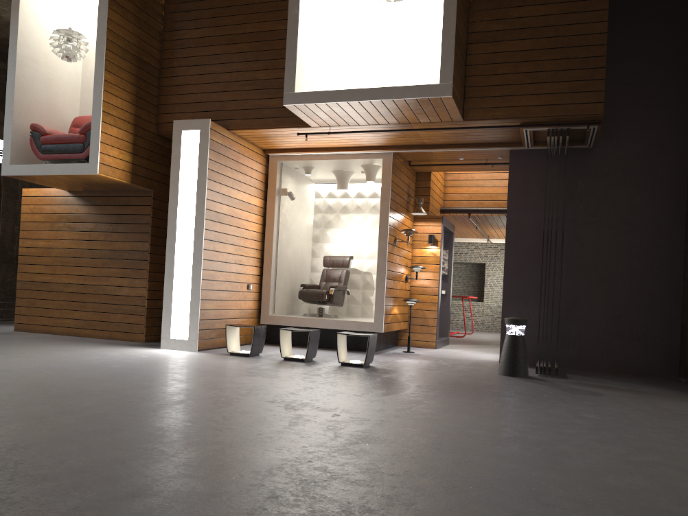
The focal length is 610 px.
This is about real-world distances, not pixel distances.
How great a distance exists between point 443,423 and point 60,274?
7323 mm

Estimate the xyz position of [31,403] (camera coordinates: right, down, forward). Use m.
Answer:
(-2.11, 0.99, 4.06)

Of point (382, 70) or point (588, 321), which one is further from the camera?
point (382, 70)

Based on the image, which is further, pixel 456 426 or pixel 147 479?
pixel 456 426

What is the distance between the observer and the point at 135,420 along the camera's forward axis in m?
3.73

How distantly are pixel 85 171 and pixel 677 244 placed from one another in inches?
305

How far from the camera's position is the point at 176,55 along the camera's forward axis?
29.4ft

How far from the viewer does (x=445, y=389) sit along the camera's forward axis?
18.9 ft

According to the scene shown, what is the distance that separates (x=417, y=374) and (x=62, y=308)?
18.9 ft

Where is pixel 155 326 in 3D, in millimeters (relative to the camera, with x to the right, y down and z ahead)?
(-2809, 1030, 9025)

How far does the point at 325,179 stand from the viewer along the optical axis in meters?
11.0

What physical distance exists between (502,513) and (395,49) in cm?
747

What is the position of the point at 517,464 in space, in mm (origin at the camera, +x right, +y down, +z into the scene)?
(919, 1093, 3173)

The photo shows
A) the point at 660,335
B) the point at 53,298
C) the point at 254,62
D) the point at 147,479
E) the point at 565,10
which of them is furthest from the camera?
the point at 53,298

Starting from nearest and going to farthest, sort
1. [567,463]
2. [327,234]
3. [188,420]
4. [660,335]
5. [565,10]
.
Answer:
[567,463] → [188,420] → [565,10] → [660,335] → [327,234]

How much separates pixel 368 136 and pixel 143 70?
10.8 ft

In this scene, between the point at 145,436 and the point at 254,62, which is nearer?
the point at 145,436

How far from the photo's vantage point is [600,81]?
23.3 ft

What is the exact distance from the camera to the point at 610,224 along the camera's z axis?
324 inches

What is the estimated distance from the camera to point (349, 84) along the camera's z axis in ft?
29.3

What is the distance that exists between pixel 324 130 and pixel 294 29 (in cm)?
141

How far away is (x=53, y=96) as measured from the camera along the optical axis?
355 inches

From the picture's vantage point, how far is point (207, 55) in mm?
8794
